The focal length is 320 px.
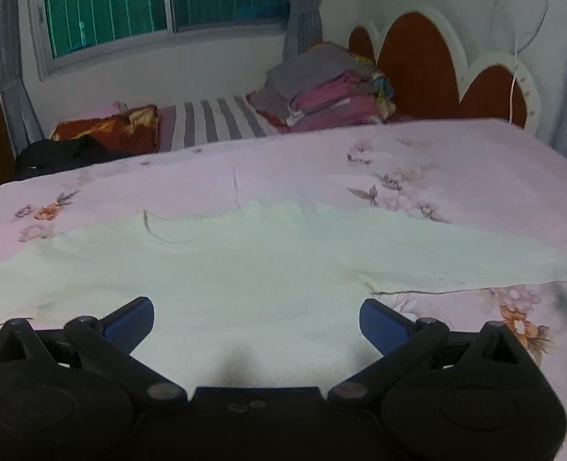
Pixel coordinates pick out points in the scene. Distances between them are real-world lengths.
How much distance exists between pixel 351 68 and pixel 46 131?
72.89 inches

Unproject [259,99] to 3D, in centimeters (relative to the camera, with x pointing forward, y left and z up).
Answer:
(164.4, 12.8, 72.6)

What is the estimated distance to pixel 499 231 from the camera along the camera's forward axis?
15.46 inches

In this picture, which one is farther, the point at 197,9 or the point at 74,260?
the point at 197,9

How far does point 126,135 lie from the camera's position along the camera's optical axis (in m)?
1.12

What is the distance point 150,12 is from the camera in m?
1.43

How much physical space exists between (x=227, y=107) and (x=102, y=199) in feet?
4.47

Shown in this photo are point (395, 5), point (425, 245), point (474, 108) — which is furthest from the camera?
point (395, 5)

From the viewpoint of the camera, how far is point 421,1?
1107mm

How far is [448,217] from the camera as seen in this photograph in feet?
1.37

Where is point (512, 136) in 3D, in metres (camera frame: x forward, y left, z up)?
(0.681, -0.643, 0.257)

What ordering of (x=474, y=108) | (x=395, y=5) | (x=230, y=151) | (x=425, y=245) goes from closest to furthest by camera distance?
(x=425, y=245) < (x=230, y=151) < (x=474, y=108) < (x=395, y=5)

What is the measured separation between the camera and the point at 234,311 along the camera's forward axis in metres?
0.30

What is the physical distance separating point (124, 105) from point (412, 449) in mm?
2040

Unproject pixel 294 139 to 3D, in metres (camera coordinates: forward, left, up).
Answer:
(0.603, -0.023, 0.179)

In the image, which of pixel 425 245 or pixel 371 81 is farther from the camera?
pixel 371 81

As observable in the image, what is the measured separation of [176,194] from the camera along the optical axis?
45.6 cm

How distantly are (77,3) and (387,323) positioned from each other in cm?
217.9

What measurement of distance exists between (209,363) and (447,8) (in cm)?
151.8

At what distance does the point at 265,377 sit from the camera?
0.24 meters

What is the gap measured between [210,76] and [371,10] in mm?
1075

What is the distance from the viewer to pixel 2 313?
25.9 centimetres

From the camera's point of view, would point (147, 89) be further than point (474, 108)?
Yes
